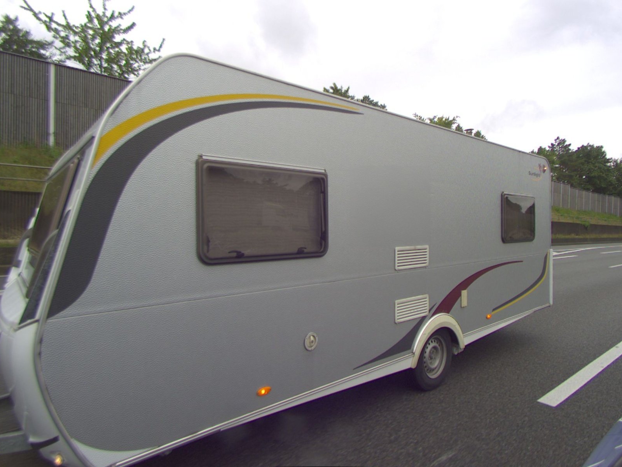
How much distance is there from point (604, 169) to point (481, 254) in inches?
3717

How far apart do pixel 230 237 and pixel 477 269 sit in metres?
2.89

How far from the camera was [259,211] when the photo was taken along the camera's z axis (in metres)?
2.34

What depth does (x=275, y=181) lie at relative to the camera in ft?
7.95

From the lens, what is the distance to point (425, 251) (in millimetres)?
3451

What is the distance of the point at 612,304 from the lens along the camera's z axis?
792 cm

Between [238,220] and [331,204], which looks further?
[331,204]

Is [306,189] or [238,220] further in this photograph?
[306,189]

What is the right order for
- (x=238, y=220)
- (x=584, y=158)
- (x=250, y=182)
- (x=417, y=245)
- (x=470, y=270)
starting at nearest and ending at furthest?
1. (x=238, y=220)
2. (x=250, y=182)
3. (x=417, y=245)
4. (x=470, y=270)
5. (x=584, y=158)

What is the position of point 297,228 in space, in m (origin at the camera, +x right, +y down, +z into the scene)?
(-0.09, -0.03, 2.59)

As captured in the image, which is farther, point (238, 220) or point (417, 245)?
point (417, 245)

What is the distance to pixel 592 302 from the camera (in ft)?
26.2

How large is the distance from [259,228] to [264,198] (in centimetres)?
18

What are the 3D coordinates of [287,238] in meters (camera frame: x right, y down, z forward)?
(-0.15, 0.03, 2.49)

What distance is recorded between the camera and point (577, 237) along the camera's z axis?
49.8m

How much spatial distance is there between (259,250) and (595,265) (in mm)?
19865

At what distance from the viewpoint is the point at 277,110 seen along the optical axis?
7.83 feet

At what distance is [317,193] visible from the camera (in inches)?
104

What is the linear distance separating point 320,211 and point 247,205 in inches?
25.7

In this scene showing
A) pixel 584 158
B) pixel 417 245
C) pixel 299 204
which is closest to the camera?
pixel 299 204

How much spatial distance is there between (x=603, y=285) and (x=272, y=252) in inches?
460

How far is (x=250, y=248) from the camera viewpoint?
2.32 m

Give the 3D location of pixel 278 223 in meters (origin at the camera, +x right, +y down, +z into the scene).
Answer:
(-0.21, -0.06, 2.48)
